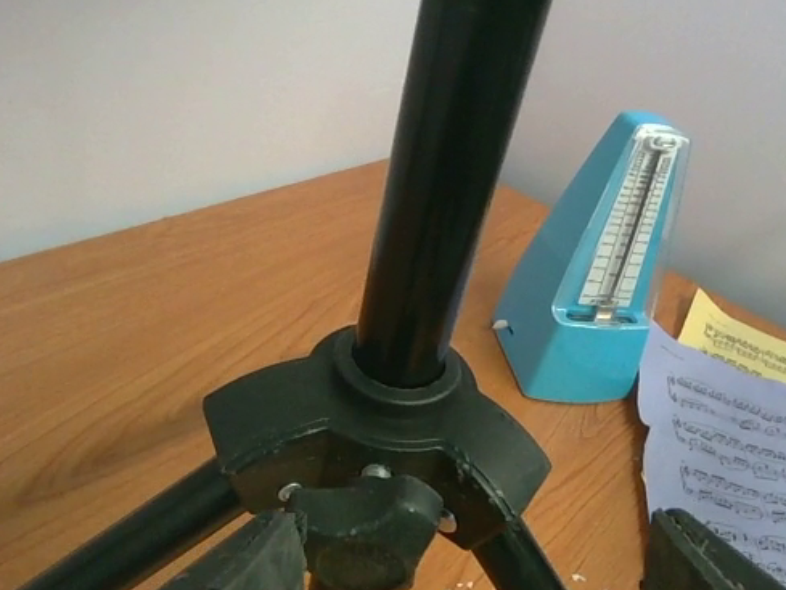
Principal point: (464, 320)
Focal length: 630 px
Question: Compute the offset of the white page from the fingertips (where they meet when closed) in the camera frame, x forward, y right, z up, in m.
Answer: [0.371, 0.231, -0.072]

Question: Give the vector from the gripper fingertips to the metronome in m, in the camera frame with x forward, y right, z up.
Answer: [0.345, 0.078, 0.048]

